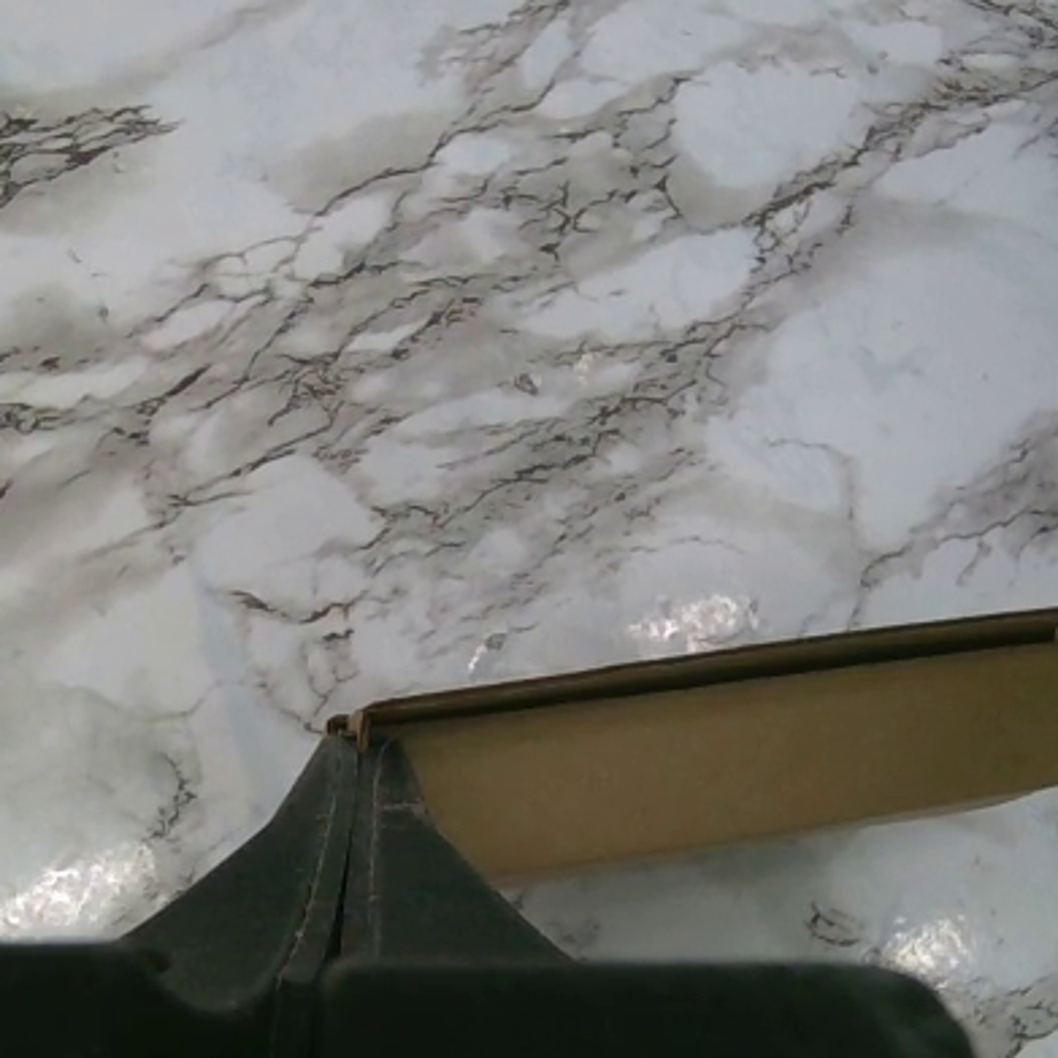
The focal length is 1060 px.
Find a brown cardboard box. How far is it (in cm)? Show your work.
Position in the image: (677, 756)
Opposite edges: (756, 648), (783, 833)
Apparent size = √((783 - 756)² + (833 - 648)²) = 187 px
Actual size ≈ 2.8 cm
Depth = focal length · actual size / apparent size = 1060 · 2.8 / 187 = 15.9 cm
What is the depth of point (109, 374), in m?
0.257
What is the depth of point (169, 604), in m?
0.243
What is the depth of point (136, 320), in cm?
26.3
